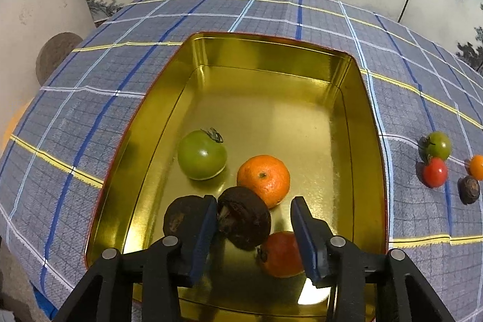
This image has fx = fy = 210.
Once the photo is flipped top to bottom, which side of the frame holds the gold tin located at column 364, row 106, right or left?

right

After turning the picture upside down, would the green tomato located at column 202, row 154 end up nearer the top edge than the reddish-orange fruit located at column 281, row 255?

no

Which horizontal direction in the camera image points from the green tomato located at column 202, row 154 toward the reddish-orange fruit located at column 281, row 255: left or right?

right

Reading the image line by line, starting at the top like a page of text, which of the dark wrinkly fruit located at column 244, row 217 or the green tomato located at column 202, row 154 comes earlier?

the green tomato

